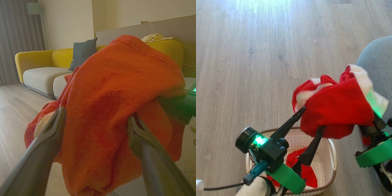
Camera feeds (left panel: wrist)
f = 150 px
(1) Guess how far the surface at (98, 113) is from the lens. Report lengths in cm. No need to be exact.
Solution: About 11 centimeters
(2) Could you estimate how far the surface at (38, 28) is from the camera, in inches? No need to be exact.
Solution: About 129 inches
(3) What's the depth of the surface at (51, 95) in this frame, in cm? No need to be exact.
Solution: About 189 centimeters
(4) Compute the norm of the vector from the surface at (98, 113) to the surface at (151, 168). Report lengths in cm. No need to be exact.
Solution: About 5 centimeters
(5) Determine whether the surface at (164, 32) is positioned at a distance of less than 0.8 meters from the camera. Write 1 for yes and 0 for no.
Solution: 0
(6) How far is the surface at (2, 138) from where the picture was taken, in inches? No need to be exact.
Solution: About 47 inches
